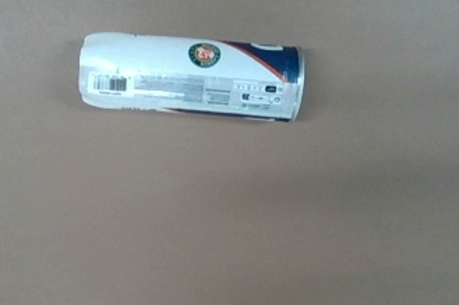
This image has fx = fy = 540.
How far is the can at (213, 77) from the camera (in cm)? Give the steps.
Real size ≈ 20.8 cm
Edges: (80, 68), (303, 84)
Size in the image = sqrt((303 - 80)^2 + (84 - 68)^2) = 224 px
Distance = focal length * real size / size in the image = 540 * 20.8 / 224 = 50.1 cm
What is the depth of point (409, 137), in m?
0.577
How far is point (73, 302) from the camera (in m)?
0.630
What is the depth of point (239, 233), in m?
0.605
